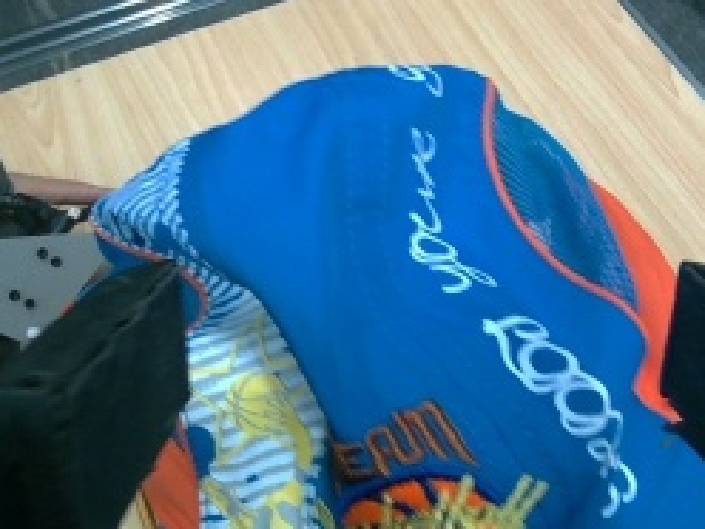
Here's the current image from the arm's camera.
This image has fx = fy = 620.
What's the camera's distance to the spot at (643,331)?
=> Looks like 13.2 cm.
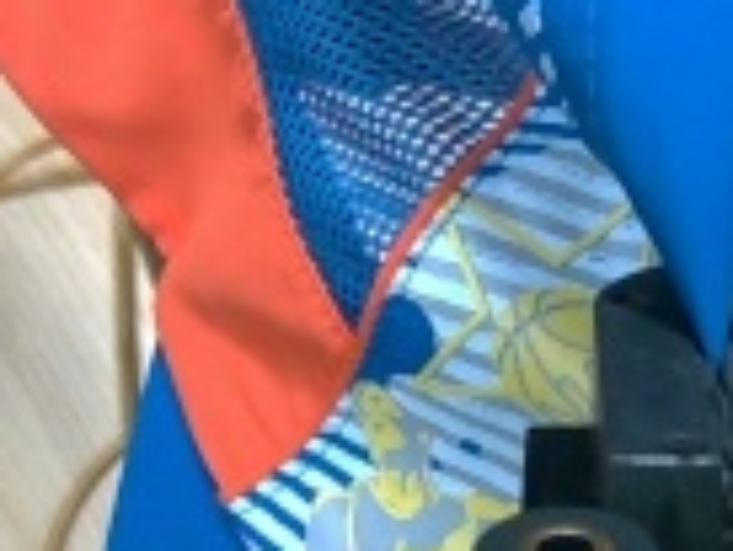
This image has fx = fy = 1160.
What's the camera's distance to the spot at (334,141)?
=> Looks like 14.9 cm.
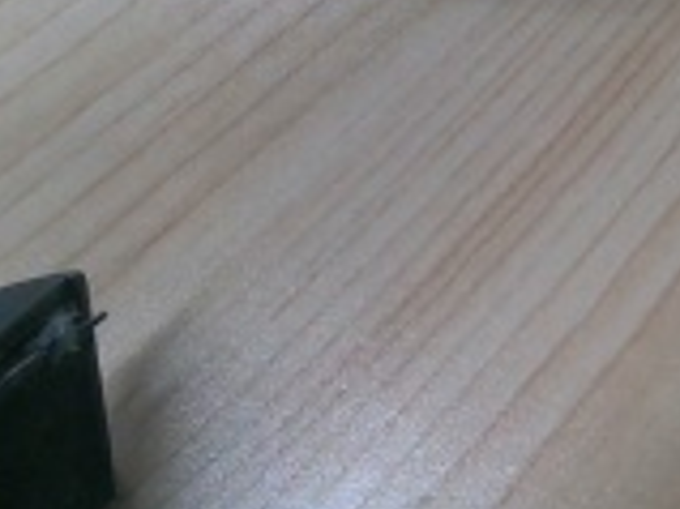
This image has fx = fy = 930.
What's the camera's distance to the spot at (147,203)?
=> Looks like 11.2 cm.
